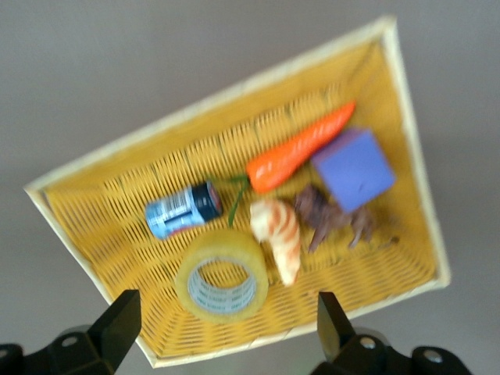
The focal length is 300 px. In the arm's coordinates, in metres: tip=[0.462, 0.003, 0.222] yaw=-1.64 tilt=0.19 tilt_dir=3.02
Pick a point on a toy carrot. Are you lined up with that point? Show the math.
Toy carrot: at (273, 167)
Going straight down, the gripper lands at: (242, 187)
Offset right in the image: about 0.035 m
Offset up in the image: about 0.029 m
Image right, in the arm's axes = (cos(yaw), sin(yaw)) = (cos(-1.64), sin(-1.64)) = (-0.069, -0.998)
Image up, in the arm's axes = (-sin(yaw), cos(yaw)) = (0.998, -0.069)
Move = offset right * image right + offset up * image up = 0.035 * (-0.069, -0.998) + 0.029 * (0.998, -0.069) = (0.027, -0.037) m
Target = tip + move = (0.462, 0.003) + (0.027, -0.037) = (0.489, -0.034) m
Length of the move = sqrt(0.027^2 + (-0.037)^2) = 0.046 m
Lined up (within 0.02 m)? 0.046 >= 0.02, so no
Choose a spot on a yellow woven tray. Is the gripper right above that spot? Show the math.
Yellow woven tray: at (92, 199)
Going straight down, the gripper lands at: (242, 187)
Offset right in the image: about -0.181 m
Offset up in the image: about -0.015 m
Image right, in the arm's axes = (cos(yaw), sin(yaw)) = (cos(-1.64), sin(-1.64)) = (-0.069, -0.998)
Image up, in the arm's axes = (-sin(yaw), cos(yaw)) = (0.998, -0.069)
Move = offset right * image right + offset up * image up = -0.181 * (-0.069, -0.998) + (-0.015) * (0.998, -0.069) = (-0.002, 0.182) m
Target = tip + move = (0.462, 0.003) + (-0.002, 0.182) = (0.460, 0.185) m
Length of the move = sqrt((-0.002)^2 + 0.182^2) = 0.182 m
Lined up (within 0.02 m)? 0.182 >= 0.02, so no
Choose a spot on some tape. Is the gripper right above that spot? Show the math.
Tape: at (217, 305)
Going straight down, the gripper lands at: (242, 187)
Offset right in the image: about -0.034 m
Offset up in the image: about -0.152 m
Image right, in the arm's axes = (cos(yaw), sin(yaw)) = (cos(-1.64), sin(-1.64)) = (-0.069, -0.998)
Image up, in the arm's axes = (-sin(yaw), cos(yaw)) = (0.998, -0.069)
Move = offset right * image right + offset up * image up = -0.034 * (-0.069, -0.998) + (-0.152) * (0.998, -0.069) = (-0.149, 0.044) m
Target = tip + move = (0.462, 0.003) + (-0.149, 0.044) = (0.313, 0.047) m
Length of the move = sqrt((-0.149)^2 + 0.044^2) = 0.155 m
Lined up (within 0.02 m)? 0.155 >= 0.02, so no
